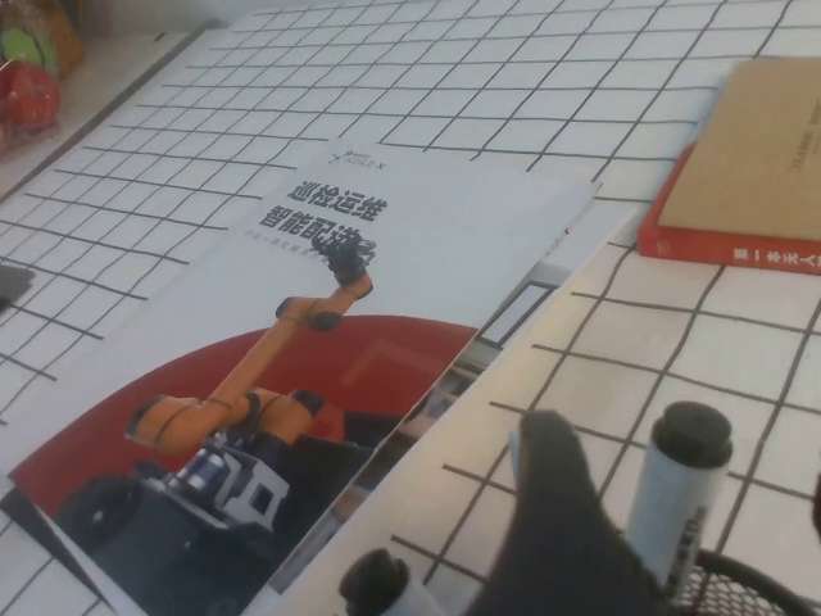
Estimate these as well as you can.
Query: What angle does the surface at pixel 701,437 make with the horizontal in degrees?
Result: 20
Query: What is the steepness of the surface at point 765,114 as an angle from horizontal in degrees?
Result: 2
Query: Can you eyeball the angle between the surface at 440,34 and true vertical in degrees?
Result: 90
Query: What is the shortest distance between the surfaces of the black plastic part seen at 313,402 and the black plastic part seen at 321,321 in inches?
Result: 1.6
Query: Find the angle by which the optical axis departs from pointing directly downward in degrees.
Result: 52
